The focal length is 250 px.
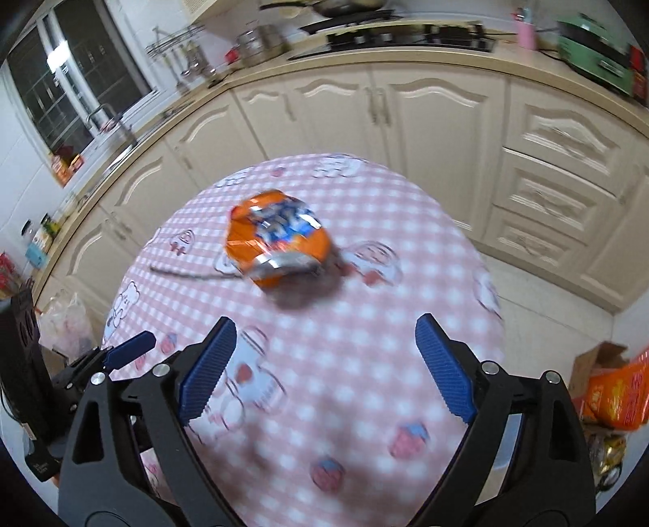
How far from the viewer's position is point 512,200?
62.7 cm

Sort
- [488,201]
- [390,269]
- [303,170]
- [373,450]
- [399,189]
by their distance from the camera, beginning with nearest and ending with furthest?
[373,450]
[390,269]
[399,189]
[303,170]
[488,201]

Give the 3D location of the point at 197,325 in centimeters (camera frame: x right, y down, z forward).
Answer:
(-14.7, 8.6, 25.1)

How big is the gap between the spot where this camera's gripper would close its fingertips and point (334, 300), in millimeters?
95

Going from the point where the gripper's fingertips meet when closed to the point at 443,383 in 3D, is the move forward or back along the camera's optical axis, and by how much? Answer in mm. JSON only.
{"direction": "back", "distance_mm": 50}

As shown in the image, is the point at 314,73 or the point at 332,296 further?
the point at 314,73

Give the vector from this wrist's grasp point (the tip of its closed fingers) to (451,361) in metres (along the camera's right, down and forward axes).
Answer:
(0.045, 0.004, -0.053)

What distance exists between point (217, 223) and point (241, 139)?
3.510 ft

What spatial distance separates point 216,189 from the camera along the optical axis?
422 millimetres

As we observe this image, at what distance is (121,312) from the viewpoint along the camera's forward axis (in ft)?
1.015

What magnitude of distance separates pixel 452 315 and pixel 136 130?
5.897 feet

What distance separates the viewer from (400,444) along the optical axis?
0.437 ft

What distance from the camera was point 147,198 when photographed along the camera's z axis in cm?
92.9

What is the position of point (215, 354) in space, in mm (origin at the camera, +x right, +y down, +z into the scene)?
(-44, 42, 87)

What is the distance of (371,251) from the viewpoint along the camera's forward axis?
243mm

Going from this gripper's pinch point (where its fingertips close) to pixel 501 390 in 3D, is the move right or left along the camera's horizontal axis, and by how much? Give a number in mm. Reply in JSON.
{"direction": "right", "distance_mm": 54}

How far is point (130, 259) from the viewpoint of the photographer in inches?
37.14

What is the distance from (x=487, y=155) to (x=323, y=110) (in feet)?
1.987

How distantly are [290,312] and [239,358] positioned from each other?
0.069 metres

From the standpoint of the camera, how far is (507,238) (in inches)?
29.69

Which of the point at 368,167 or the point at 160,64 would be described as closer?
the point at 368,167

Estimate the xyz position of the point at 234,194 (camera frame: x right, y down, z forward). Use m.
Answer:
(-0.151, -0.090, 0.386)

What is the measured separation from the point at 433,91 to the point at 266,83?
707 millimetres

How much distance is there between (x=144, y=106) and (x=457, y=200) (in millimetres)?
1834

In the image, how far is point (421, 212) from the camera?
9.95 inches

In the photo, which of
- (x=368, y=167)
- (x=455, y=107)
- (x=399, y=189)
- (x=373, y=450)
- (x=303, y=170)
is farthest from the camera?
(x=455, y=107)

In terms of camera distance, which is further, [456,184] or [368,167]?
[456,184]
